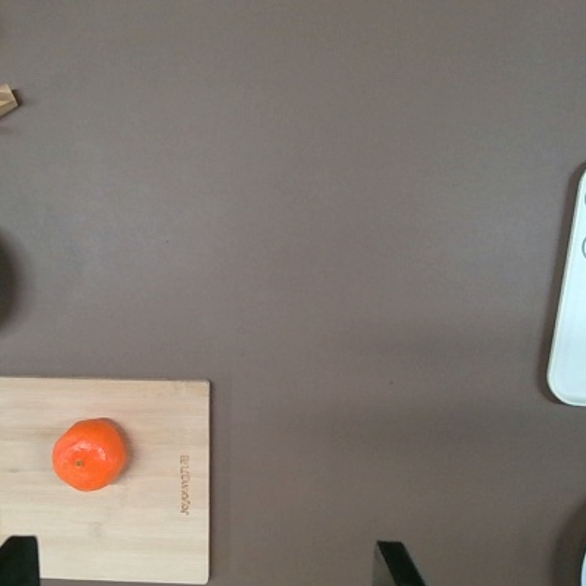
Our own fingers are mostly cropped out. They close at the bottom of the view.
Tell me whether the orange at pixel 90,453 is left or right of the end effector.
Left
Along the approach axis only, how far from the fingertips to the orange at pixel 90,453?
Approx. 41.5 cm
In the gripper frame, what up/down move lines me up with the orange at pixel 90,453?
Down: 7.3 cm
